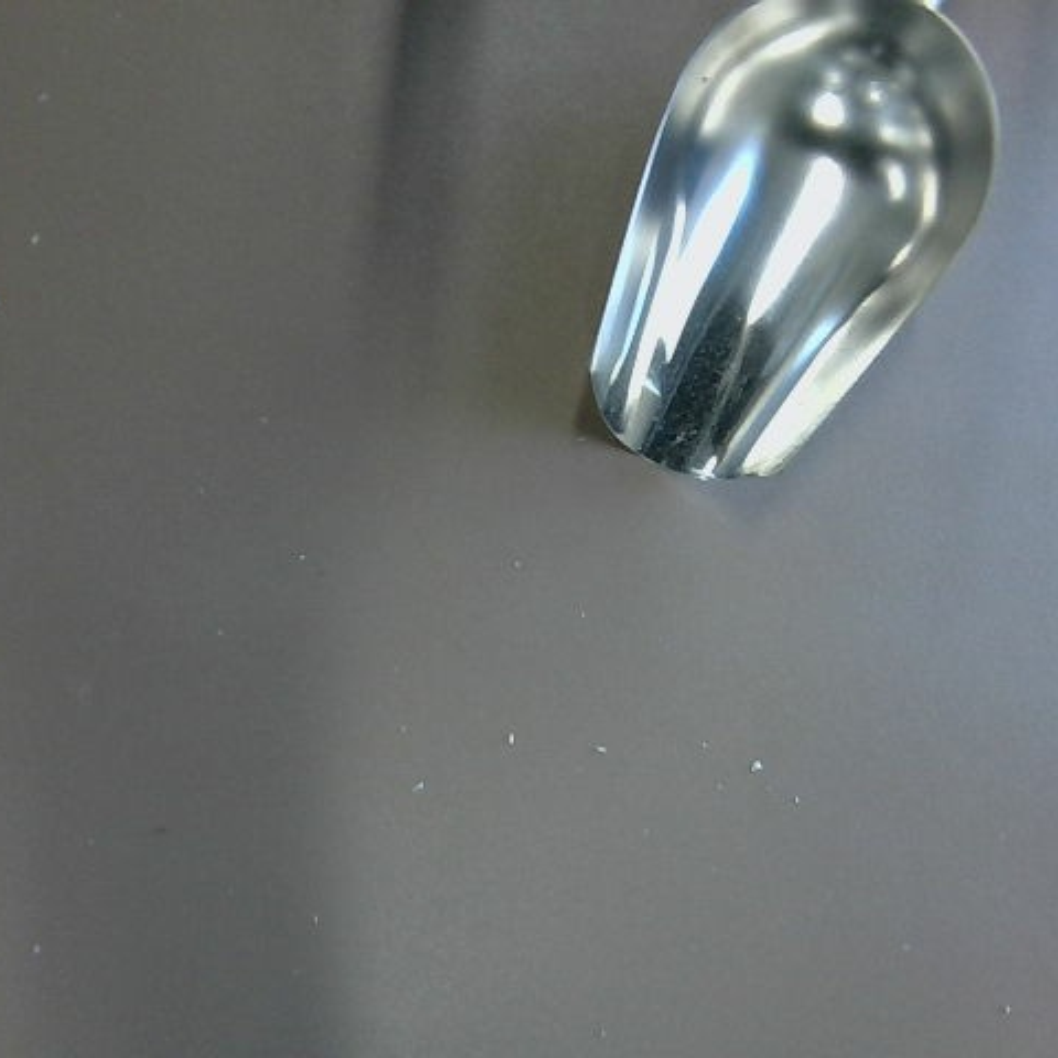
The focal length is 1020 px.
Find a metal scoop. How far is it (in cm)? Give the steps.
Position in the image: (794, 243)
Edge pixels: (645, 172), (931, 286)
Size in pixels = sqrt((931 - 645)^2 + (286 - 172)^2) = 308 px
Real size ≈ 9.3 cm
Distance from the camera = focal length * real size / size in pixels = 1020 * 9.3 / 308 = 30.8 cm
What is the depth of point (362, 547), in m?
0.319
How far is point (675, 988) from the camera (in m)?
0.332
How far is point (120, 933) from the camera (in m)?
0.312
